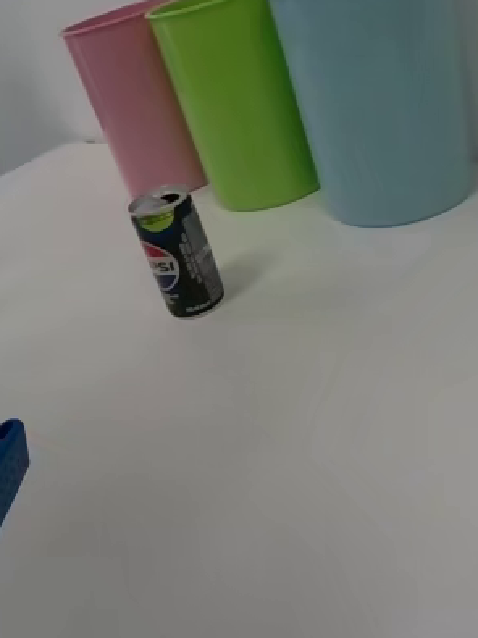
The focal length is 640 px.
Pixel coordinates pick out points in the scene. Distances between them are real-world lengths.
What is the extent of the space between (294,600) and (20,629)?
0.474 ft

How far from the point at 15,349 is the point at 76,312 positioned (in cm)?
6.4

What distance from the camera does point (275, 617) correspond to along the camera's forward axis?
1.010 ft

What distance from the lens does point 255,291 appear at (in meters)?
0.553

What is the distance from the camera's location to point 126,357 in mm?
526

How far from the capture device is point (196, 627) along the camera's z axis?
0.316m

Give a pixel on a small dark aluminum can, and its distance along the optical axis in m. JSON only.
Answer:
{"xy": [176, 256], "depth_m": 0.511}

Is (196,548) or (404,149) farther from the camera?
(404,149)

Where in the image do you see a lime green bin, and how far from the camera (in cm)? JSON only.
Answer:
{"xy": [236, 89], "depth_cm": 61.0}

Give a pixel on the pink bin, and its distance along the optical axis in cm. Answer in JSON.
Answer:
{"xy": [136, 99], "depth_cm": 72.4}

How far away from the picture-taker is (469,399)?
1.248ft

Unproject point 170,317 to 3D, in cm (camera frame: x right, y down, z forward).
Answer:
(-5.9, -0.3, 55.8)

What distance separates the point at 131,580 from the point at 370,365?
197mm

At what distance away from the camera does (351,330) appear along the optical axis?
0.469m

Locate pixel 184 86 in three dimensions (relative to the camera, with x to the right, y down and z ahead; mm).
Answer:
(-56, -239, 633)

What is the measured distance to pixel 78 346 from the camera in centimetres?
56.0

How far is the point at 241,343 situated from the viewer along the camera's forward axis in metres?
0.494

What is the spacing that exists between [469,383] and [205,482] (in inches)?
6.70

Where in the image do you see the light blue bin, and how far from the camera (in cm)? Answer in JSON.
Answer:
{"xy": [375, 81], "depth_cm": 50.2}

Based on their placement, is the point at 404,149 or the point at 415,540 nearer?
the point at 415,540

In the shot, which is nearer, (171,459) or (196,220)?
(171,459)
